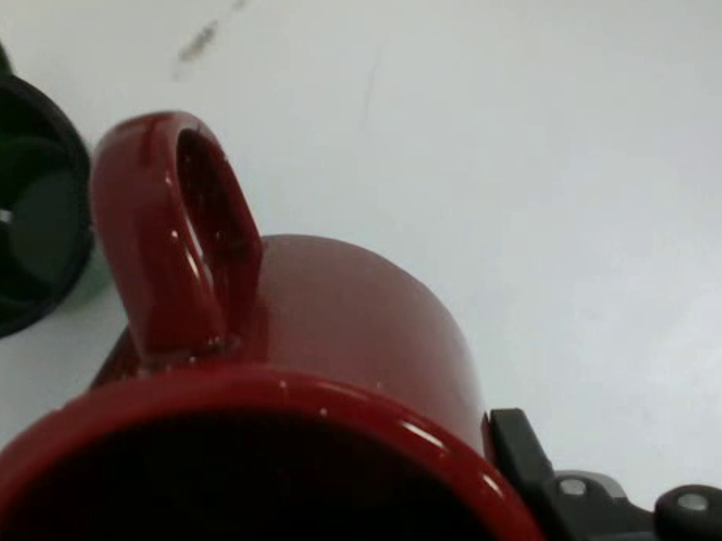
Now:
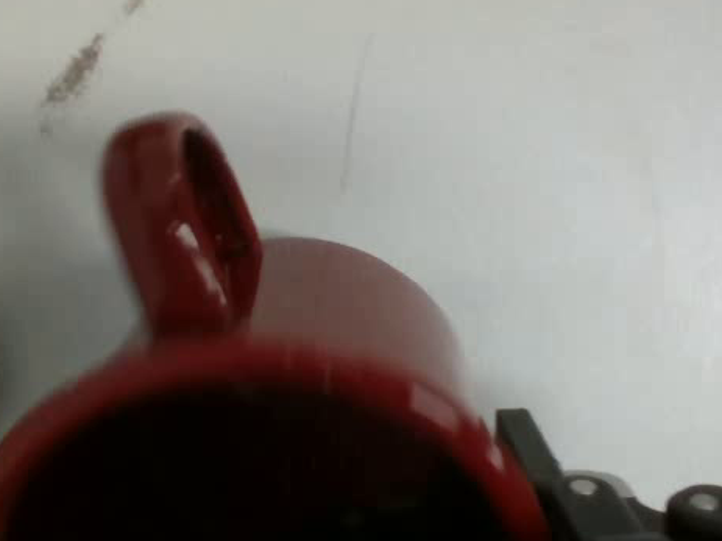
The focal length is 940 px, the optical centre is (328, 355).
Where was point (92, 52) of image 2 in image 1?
[211, 31]
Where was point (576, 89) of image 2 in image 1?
[514, 79]
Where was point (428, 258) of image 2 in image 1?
[413, 179]
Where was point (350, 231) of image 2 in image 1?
[364, 158]
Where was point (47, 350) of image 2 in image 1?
hidden
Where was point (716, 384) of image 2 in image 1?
[594, 276]
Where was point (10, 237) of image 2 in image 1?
hidden
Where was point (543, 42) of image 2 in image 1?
[495, 48]
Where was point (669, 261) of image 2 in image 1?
[568, 193]
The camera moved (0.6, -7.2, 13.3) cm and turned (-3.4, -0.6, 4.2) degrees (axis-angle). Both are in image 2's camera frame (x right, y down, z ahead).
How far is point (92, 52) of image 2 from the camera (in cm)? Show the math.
In image 1: (211, 31)
Lens distortion: small
Corrected for the turn = (211, 31) rotated by (3.4, 0.6, -4.2) degrees = (193, -23)
Parallax in x = 193 − 92 = 101 px
Pixels from centre = 193 − 328 = -135 px
Depth = (focal length × move right − pixels from centre × move ahead) / parallax = (940 × 0.6 − (-135) × 13.3) / 101 = (564 − (-1795.5)) / 101 = 2359.5 / 101 = 23.4 cm
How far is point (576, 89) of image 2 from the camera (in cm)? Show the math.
In image 1: (514, 79)
Lens distortion: small
Corrected for the turn = (514, 79) rotated by (3.4, 0.6, -4.2) degrees = (505, 3)
Parallax in y = 3 − 89 = -86 px
Pixels from centre = 3 − 355 = -352 px
Depth = (focal length × move down − pixels from centre × move ahead) / parallax = (940 × (-7.2) − (-352) × 13.3) / (-86) = (-6768 − (-4681.6)) / (-86) = -2086.4 / (-86) = 24.3 cm
